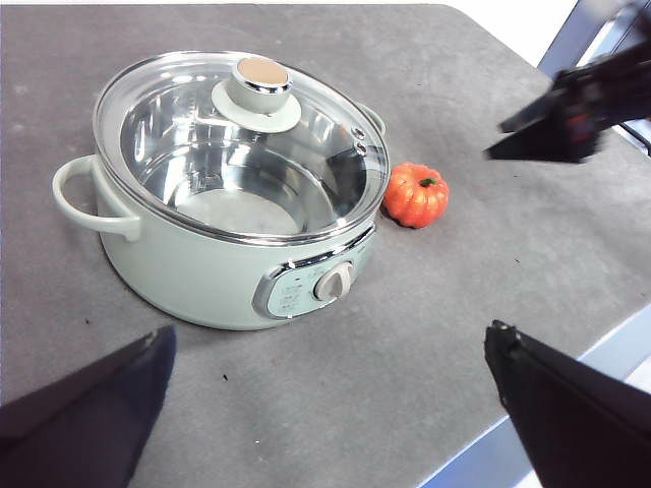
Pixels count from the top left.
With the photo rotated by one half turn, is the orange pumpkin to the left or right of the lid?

left

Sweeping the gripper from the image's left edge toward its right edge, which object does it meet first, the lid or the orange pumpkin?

the lid

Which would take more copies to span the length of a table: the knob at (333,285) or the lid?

the knob

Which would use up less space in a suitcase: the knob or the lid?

the knob

